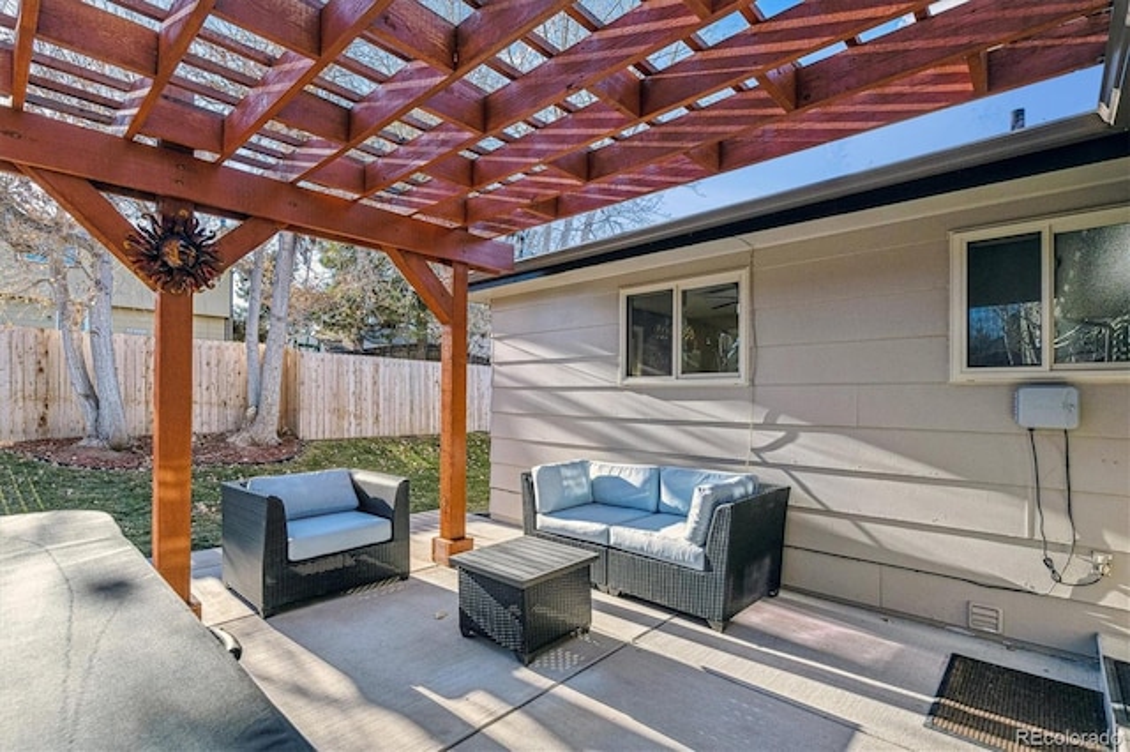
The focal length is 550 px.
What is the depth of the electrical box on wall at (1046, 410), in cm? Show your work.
Edge pixels: (1012, 407), (1079, 407)
Physical size ~ 37.2 cm
Apparent size = 1079 - 1012 = 67 px
Distance = focal length * physical size / apparent size = 550 * 37.2 / 67 = 305.4 cm
